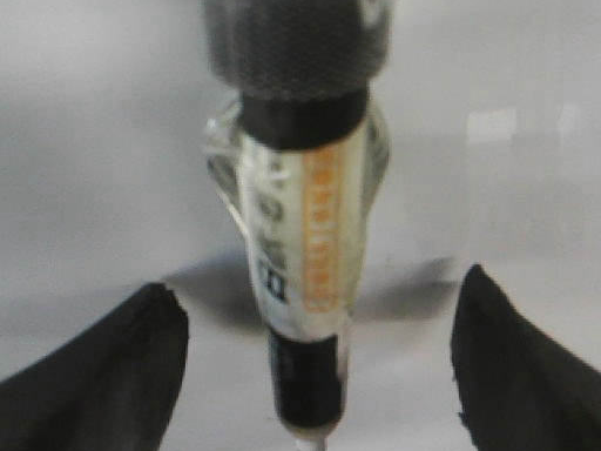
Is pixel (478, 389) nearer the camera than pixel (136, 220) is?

yes

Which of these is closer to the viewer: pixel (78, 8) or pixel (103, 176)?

pixel (78, 8)

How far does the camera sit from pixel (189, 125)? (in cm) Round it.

11 centimeters

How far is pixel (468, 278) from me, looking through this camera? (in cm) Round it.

11 centimeters

